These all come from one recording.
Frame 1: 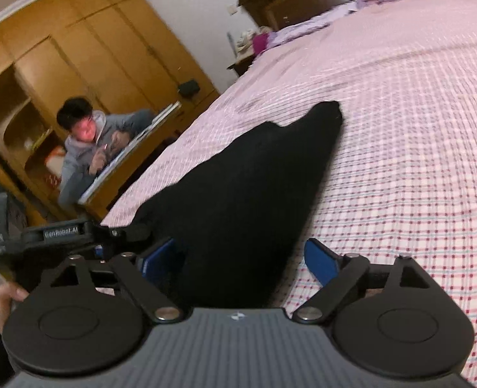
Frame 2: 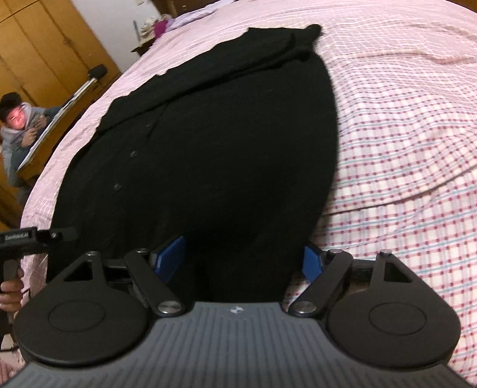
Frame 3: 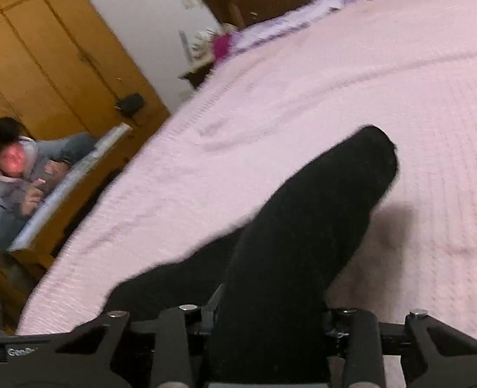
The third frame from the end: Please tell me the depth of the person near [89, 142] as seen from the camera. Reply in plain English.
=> The photo places the person near [89, 142] at a depth of 1183mm.
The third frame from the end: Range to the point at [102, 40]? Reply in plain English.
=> The camera is separated from the point at [102, 40] by 1736mm.
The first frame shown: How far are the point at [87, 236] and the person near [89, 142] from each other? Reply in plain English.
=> Taking depth into account, the point at [87, 236] and the person near [89, 142] are 1279mm apart.
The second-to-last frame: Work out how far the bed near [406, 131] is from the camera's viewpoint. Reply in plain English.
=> The bed near [406, 131] has a depth from the camera of 143mm.
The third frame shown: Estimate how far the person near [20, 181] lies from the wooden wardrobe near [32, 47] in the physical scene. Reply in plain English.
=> The Euclidean distance from the wooden wardrobe near [32, 47] to the person near [20, 181] measures 1406mm.
